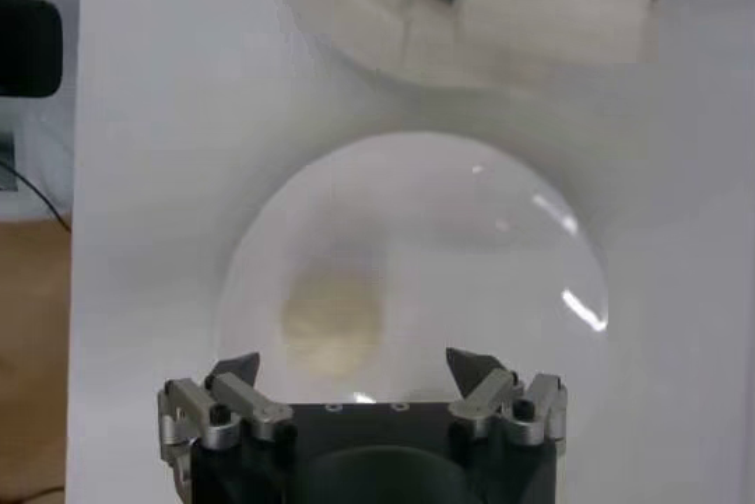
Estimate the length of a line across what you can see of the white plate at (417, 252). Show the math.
True size ≈ 30.2 cm
Opposite edges: (236, 252), (605, 296)
Apparent size = √((605 - 236)² + (296 - 252)²) = 372 px
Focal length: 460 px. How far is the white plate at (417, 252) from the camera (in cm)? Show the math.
Depth = focal length · true size / apparent size = 460 · 30.2 / 372 = 37.3 cm
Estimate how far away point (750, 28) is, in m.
0.402
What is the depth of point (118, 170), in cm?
35.5
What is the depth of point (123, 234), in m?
0.356
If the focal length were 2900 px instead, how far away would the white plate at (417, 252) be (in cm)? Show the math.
Depth = focal length · true size / apparent size = 2900 · 30.2 / 372 = 235.4 cm
